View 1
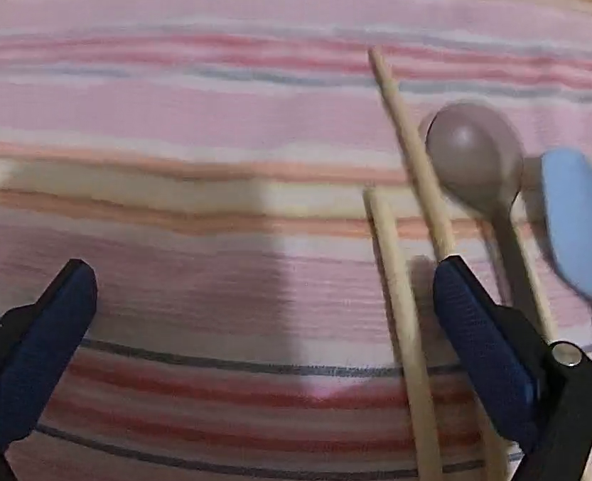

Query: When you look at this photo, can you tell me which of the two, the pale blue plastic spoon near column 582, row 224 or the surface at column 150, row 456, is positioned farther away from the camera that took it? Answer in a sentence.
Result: I'd go with the pale blue plastic spoon near column 582, row 224.
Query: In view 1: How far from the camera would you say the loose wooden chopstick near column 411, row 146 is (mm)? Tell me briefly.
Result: 144 millimeters or so.
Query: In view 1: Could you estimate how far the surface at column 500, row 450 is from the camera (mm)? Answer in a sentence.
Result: The surface at column 500, row 450 sits about 101 millimeters away.
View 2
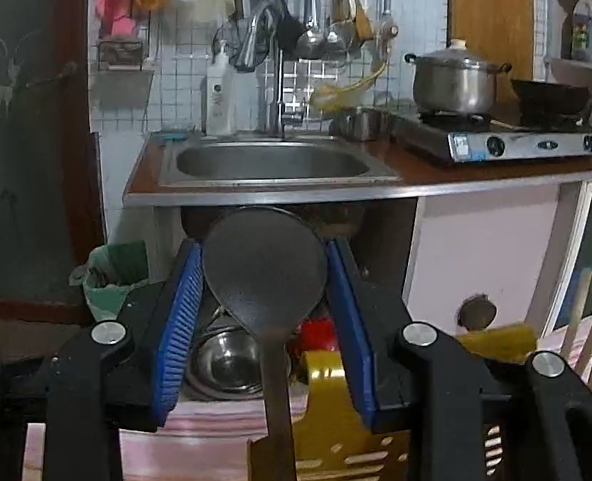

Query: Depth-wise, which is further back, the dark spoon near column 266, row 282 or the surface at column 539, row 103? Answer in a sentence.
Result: The surface at column 539, row 103 sits farther back.
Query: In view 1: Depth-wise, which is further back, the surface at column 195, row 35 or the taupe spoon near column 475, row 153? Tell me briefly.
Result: The surface at column 195, row 35.
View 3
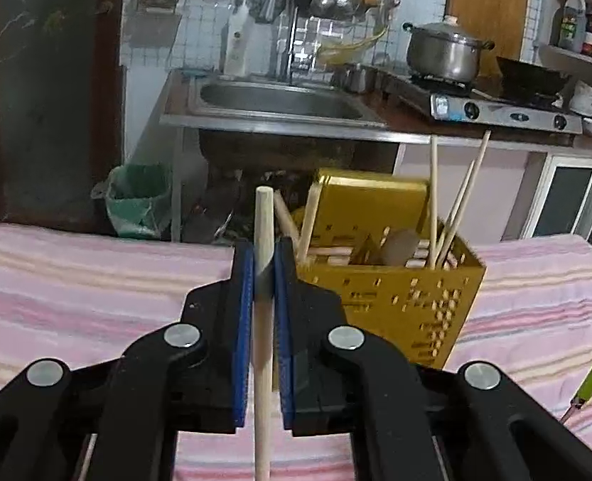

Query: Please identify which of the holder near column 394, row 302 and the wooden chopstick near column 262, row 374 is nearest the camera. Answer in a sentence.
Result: The nearer one is the wooden chopstick.
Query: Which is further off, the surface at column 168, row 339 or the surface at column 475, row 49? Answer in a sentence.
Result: The surface at column 475, row 49 is farther.
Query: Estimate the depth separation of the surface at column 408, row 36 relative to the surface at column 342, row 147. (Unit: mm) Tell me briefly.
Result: 320 millimeters behind.
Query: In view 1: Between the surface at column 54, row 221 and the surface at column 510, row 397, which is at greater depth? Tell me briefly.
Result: Looks like the surface at column 54, row 221.
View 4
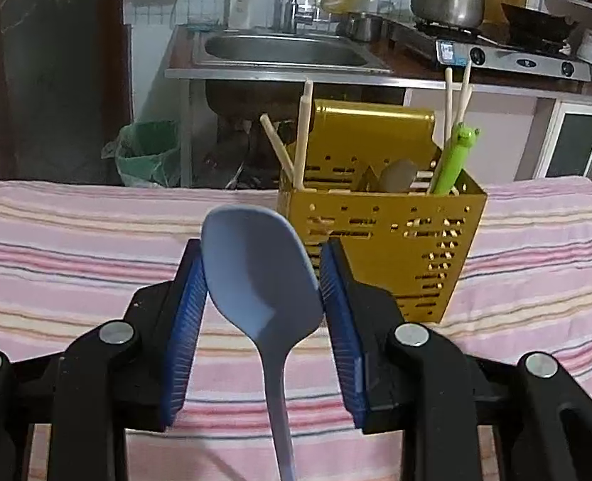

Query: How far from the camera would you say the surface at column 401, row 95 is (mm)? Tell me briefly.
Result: Around 1088 millimeters.
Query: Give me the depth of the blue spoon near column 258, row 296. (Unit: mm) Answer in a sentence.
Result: The blue spoon near column 258, row 296 sits about 119 millimeters away.
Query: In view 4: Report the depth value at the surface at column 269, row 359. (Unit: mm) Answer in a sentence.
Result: The depth is 119 millimeters.
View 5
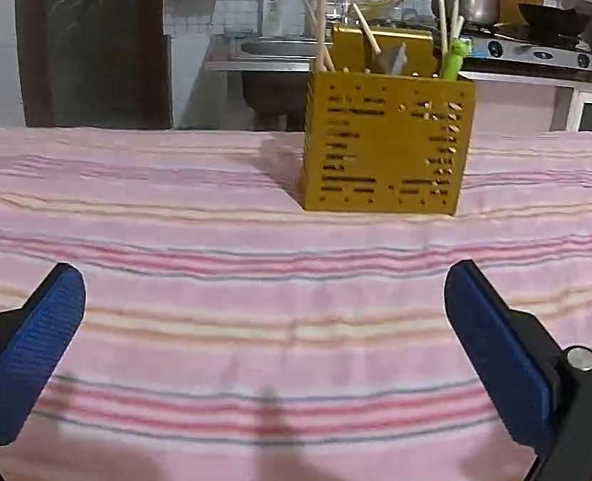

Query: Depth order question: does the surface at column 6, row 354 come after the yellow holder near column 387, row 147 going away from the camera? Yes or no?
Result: No
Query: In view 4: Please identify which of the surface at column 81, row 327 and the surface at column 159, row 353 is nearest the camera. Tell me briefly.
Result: The surface at column 159, row 353, I think.
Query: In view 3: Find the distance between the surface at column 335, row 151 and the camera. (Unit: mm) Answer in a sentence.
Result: It's 1175 millimeters away.
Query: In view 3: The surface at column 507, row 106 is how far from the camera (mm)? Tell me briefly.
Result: Close to 1218 millimeters.
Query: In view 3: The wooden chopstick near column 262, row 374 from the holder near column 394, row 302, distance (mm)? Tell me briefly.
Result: approx 215 millimeters
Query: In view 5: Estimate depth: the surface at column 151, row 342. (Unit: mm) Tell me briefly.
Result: Roughly 252 millimeters from the viewpoint.
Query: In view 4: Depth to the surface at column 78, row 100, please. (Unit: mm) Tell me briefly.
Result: Roughly 1458 millimeters from the viewpoint.
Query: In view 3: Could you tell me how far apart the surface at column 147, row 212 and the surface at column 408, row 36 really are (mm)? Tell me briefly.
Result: Estimated: 1137 millimeters.
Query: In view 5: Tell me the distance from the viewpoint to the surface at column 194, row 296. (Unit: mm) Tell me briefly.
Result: 292 millimeters.
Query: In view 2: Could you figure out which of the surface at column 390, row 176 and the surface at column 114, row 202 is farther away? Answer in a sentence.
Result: The surface at column 114, row 202 lies farther out.
